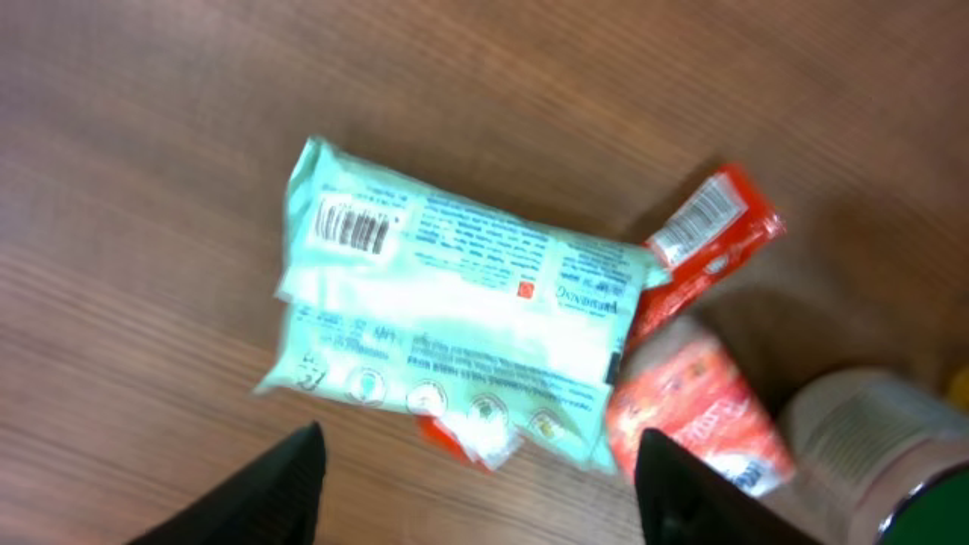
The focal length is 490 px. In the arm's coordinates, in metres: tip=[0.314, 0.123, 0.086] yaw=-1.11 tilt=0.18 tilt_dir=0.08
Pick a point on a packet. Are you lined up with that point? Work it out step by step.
Packet: at (453, 303)
Where the gripper would land: (467, 331)
Gap right in the image: about -0.004 m
Gap up in the image: about 0.009 m
Image right, in the arm's axes = (cos(yaw), sin(yaw)) = (cos(-1.11), sin(-1.11)) = (0.445, -0.896)
Image up, in the arm's axes = (-sin(yaw), cos(yaw)) = (0.896, 0.445)
Move = gap right * image right + gap up * image up = -0.004 * (0.445, -0.896) + 0.009 * (0.896, 0.445) = (0.006, 0.008) m
Goal = tip + move = (0.314, 0.123) + (0.006, 0.008) = (0.320, 0.131) m
Length of the move = sqrt(0.006^2 + 0.008^2) = 0.010 m
Lined up (within 0.02 m)? 0.010 < 0.02, so yes
